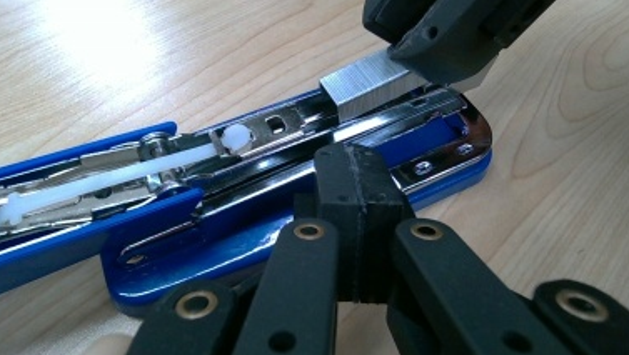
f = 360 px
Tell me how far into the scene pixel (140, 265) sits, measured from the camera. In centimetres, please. Depth: 9.5 cm.
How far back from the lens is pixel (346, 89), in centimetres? Roughly 10.2 cm.
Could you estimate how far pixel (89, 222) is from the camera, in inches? About 3.1 in.
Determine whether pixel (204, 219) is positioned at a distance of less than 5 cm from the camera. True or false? False
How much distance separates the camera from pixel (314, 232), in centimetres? I'd say 5.7 cm.
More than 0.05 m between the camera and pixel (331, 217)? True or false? True
